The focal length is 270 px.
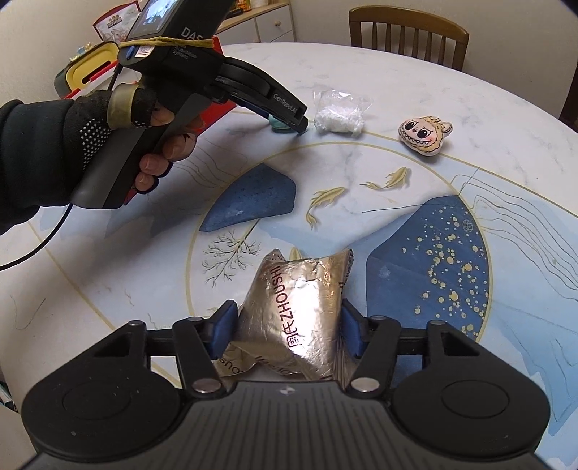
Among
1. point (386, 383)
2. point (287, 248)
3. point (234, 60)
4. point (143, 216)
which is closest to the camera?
point (386, 383)

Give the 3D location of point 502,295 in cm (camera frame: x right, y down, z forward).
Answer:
(16.6, 4.2, 15.5)

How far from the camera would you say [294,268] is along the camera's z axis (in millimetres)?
128

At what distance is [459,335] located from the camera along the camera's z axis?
73 mm

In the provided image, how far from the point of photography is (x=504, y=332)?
140mm

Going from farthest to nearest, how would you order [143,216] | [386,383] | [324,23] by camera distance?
1. [324,23]
2. [143,216]
3. [386,383]

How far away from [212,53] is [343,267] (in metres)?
0.148

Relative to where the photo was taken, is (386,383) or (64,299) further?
(64,299)

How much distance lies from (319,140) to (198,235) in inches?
6.15

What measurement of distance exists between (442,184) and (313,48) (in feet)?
1.356

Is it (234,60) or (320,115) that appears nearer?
(234,60)

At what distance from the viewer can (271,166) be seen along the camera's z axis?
0.257 metres

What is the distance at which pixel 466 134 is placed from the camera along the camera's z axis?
0.833 feet

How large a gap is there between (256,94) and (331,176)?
0.356 feet

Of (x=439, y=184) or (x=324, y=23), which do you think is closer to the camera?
(x=439, y=184)

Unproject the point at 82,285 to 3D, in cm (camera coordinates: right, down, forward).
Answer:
(-20.7, 4.5, 21.4)

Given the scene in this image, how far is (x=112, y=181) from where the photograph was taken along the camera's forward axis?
15.7 cm

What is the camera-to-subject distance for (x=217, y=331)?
97mm

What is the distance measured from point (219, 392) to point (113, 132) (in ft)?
0.564

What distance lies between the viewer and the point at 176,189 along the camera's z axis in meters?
0.260

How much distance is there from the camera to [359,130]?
255 millimetres

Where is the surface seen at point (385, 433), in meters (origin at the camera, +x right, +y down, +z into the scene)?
(0.019, 0.037, 0.040)

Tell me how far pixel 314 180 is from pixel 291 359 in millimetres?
171
